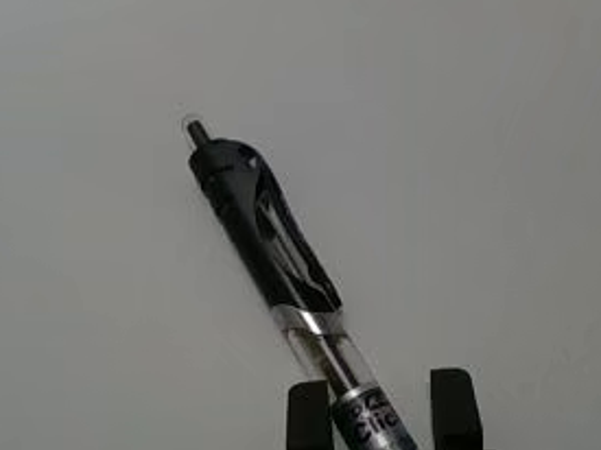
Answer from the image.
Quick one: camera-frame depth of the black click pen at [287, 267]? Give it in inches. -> 7.3 inches
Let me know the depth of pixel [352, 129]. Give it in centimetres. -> 19.6 centimetres
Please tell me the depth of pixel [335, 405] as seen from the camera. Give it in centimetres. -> 17.7 centimetres
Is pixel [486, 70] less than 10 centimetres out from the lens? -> No
